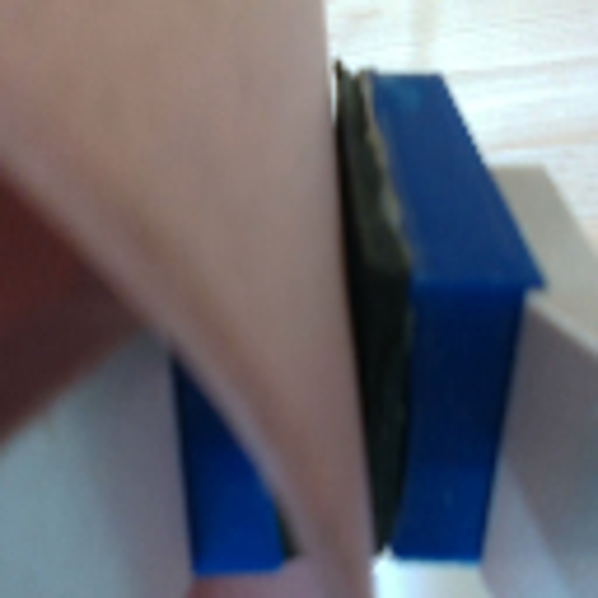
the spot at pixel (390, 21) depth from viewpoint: 12.1 inches.
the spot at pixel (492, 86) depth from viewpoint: 12.7 inches.
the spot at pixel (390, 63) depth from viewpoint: 12.5 inches.
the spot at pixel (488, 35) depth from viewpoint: 12.3 inches.
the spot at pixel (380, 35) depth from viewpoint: 12.2 inches.
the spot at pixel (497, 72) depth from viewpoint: 12.6 inches.
